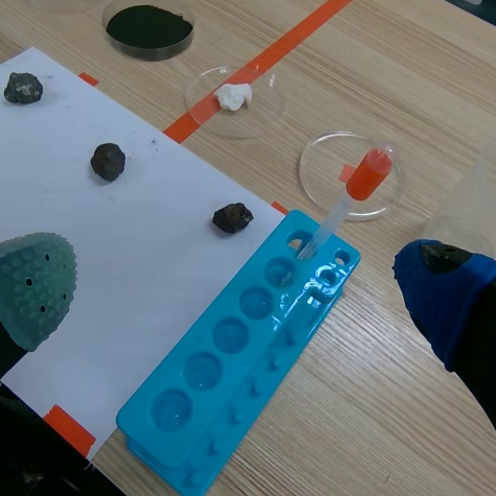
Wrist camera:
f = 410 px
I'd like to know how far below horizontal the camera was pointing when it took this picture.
Roughly 64°
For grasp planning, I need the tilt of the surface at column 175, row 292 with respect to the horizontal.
Roughly 1°
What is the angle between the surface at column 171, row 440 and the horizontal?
Roughly 5°
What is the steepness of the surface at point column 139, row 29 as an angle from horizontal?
Roughly 4°
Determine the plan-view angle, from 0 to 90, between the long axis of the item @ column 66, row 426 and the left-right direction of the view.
Roughly 38°
